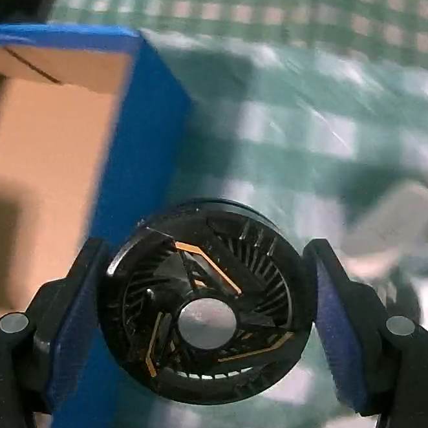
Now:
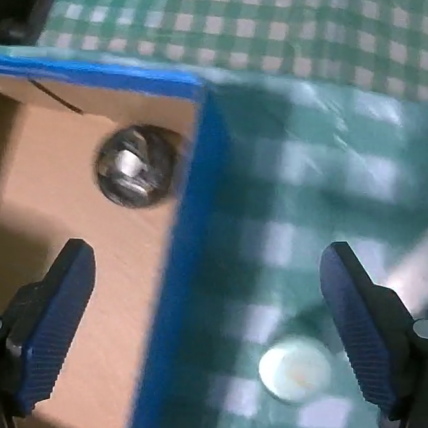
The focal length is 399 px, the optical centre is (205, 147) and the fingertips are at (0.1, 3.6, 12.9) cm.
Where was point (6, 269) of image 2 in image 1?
out of view
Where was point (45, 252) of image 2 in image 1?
[22, 219]
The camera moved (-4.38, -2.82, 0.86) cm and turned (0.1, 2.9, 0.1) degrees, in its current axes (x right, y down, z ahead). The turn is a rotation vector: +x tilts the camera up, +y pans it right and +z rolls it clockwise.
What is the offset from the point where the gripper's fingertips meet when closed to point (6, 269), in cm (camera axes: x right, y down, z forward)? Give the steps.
In image 1: out of view, so can't triangulate
Estimated depth ≈ 30.3 cm
Right of the camera ≈ -17.2 cm
Down from the camera ≈ 10.5 cm
From the fingertips = (right, down, depth) - fingertips = (-17.2, 10.5, 30.3) - (0.1, 3.6, 12.9) = (-17.3, 6.9, 17.4) cm
Between the fingers? no
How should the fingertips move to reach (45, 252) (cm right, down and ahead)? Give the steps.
In image 1: (22, 219)
Lens distortion: too large to triangulate
Estimated depth ≈ 30.1 cm
Right of the camera ≈ -13.1 cm
Down from the camera ≈ 8.6 cm
From the fingertips = (right, down, depth) - fingertips = (-13.1, 8.6, 30.1) - (0.1, 3.6, 12.9) = (-13.2, 5.0, 17.2) cm
Between the fingers? no
